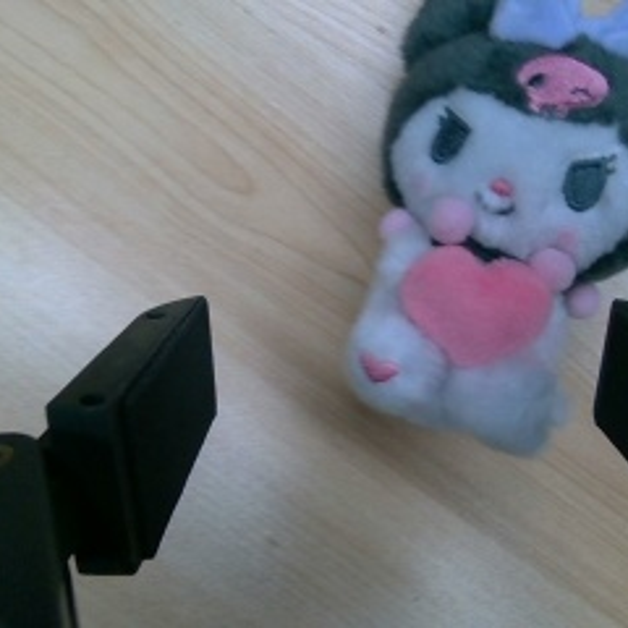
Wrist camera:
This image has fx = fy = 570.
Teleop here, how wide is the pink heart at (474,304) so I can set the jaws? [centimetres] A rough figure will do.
3 cm
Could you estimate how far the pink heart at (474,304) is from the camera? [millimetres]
118 mm
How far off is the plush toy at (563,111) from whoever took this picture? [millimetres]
122 mm
